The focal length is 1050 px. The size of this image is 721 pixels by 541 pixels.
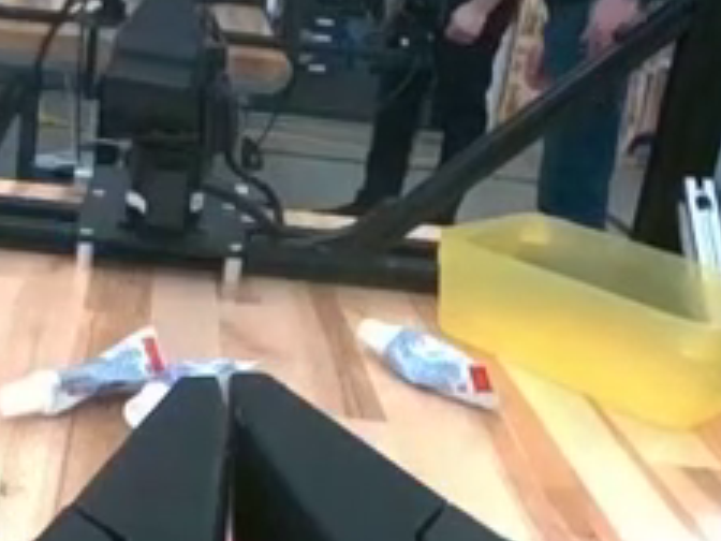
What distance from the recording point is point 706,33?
0.782 m

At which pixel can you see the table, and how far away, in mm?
(358, 481), 82 mm

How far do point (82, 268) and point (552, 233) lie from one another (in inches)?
12.98

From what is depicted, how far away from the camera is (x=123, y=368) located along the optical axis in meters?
0.541

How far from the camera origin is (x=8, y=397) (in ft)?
1.681

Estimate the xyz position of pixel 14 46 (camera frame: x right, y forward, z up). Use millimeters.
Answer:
(-596, 1714, 388)

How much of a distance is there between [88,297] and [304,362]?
151 mm

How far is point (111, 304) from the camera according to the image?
26.72 inches

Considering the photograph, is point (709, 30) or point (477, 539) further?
point (709, 30)

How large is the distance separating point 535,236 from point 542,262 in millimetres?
18

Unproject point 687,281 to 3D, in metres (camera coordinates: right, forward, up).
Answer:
(0.205, 0.735, -0.006)

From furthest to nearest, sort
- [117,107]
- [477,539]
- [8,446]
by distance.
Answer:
[117,107] → [8,446] → [477,539]

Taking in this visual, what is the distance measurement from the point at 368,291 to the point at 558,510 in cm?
29.3

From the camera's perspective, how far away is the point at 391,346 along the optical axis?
0.682m

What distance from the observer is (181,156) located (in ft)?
2.393

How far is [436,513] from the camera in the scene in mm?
77

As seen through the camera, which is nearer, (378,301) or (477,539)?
(477,539)

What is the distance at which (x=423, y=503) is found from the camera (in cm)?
7.9
